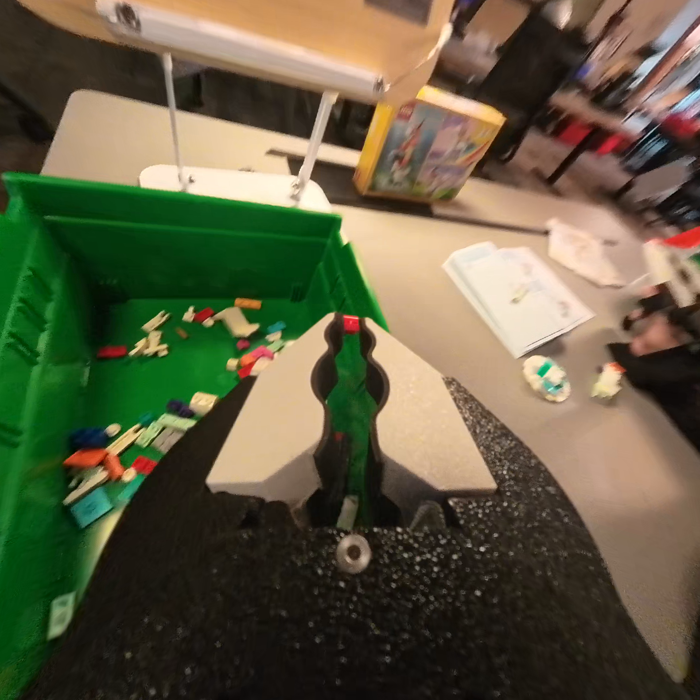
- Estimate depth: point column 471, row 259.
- About 43.3 centimetres.
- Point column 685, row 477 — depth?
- About 36.9 centimetres.
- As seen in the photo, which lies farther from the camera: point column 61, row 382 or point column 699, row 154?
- Point column 699, row 154.
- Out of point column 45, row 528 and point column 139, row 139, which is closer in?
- Point column 45, row 528.
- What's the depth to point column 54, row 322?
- About 18.7 centimetres.
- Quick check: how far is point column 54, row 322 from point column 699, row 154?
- About 514.0 centimetres.
